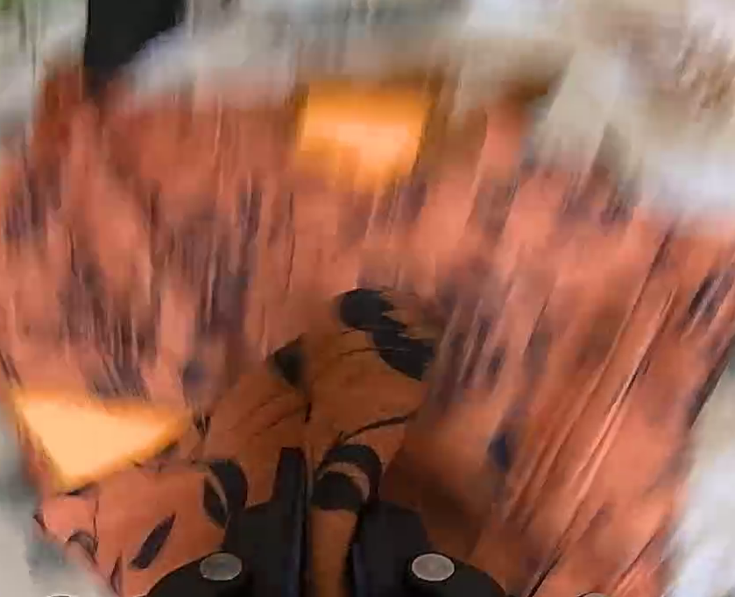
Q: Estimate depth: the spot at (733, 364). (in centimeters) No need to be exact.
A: 22 cm
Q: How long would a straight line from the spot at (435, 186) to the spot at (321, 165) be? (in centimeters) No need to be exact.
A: 7 cm
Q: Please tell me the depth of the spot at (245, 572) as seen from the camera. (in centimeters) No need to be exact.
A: 7 cm
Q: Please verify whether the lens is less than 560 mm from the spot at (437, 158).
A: yep
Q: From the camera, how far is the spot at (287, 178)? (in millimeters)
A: 298 mm
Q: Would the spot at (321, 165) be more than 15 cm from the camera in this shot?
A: yep
